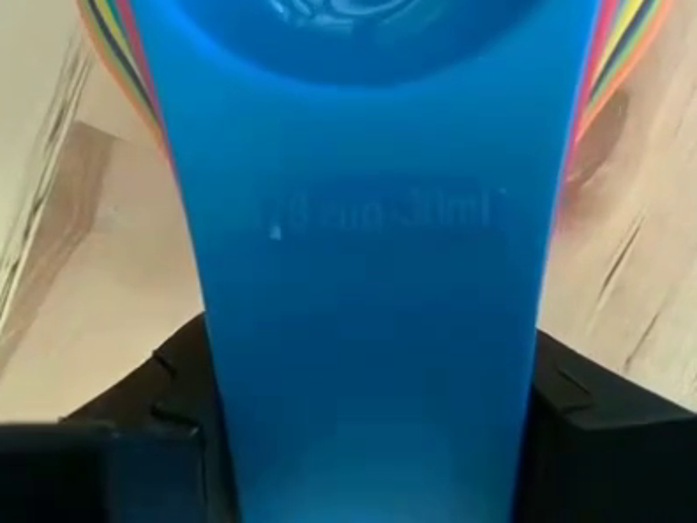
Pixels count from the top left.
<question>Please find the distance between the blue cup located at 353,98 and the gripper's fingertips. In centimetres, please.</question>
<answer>6.0 centimetres</answer>
